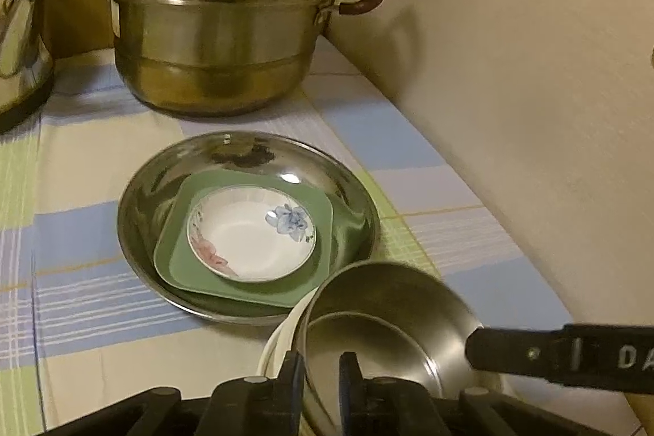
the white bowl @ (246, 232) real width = 105 mm.
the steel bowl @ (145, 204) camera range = 325 mm.
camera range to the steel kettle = 313 mm.
